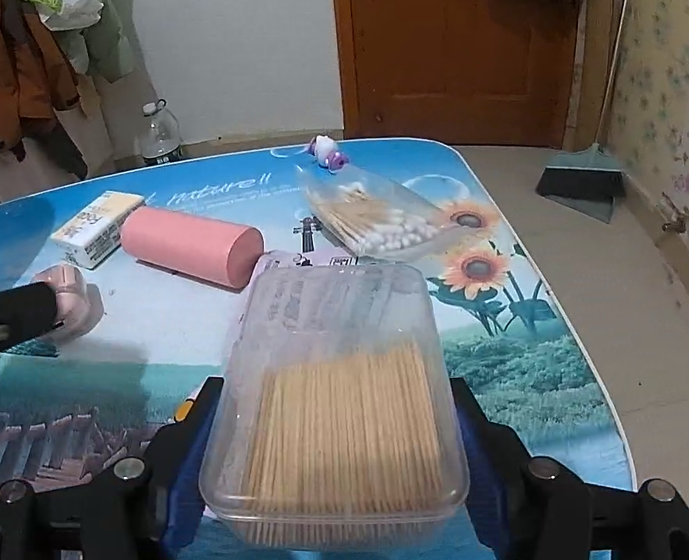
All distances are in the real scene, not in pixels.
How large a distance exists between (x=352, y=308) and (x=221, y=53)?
153.6 cm

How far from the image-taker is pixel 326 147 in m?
0.316

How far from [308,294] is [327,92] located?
1497 millimetres

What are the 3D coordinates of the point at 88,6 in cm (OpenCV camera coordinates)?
(-72.4, -77.5, 85.4)

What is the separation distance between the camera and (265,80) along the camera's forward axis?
142.7 cm

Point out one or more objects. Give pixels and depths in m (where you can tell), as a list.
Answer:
- clear toothpick box (341, 408)
- table (528, 373): 0.169 m
- cotton swab bag (375, 217): 0.228 m

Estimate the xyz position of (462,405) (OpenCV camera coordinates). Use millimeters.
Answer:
(30, 32, 101)

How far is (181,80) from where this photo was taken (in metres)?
1.404

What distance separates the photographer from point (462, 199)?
11.12 inches

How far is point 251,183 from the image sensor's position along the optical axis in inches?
12.57

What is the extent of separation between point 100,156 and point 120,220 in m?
1.537

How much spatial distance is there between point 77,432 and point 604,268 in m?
1.208

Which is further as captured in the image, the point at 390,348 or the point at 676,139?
the point at 676,139

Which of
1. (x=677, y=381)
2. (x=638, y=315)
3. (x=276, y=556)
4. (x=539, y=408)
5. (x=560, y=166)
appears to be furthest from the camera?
(x=560, y=166)

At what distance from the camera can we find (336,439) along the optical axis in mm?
96

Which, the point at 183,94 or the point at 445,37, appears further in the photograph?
the point at 183,94

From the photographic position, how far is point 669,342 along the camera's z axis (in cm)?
80.8

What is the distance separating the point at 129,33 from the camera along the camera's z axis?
124.4 centimetres
